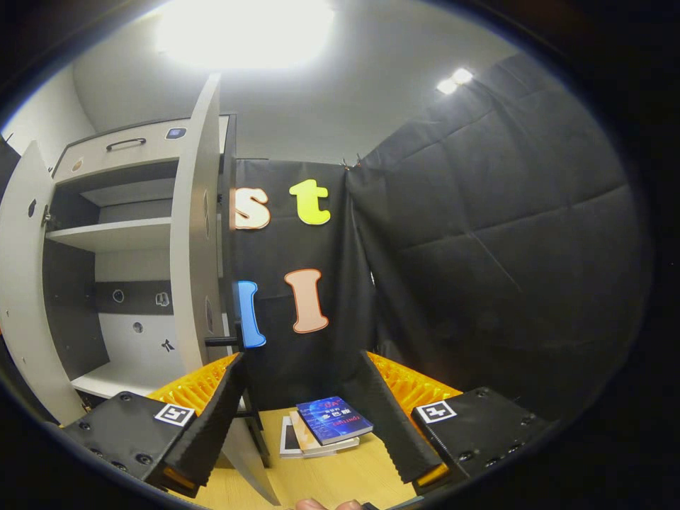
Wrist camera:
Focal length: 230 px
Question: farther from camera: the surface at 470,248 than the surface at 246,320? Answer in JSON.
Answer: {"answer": false}

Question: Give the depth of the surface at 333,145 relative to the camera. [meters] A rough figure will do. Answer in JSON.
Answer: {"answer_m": 1.16}

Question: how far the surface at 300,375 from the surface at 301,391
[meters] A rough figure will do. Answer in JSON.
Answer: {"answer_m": 0.09}

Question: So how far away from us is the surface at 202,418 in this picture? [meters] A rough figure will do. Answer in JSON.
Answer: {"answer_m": 0.06}

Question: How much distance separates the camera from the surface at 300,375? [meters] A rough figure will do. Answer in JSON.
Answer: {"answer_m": 0.82}

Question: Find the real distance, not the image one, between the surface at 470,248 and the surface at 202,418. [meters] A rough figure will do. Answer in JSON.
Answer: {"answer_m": 0.70}

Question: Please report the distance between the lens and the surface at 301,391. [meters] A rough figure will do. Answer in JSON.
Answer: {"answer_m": 0.81}

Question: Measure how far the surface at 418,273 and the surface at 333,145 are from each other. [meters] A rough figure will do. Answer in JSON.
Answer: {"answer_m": 0.92}

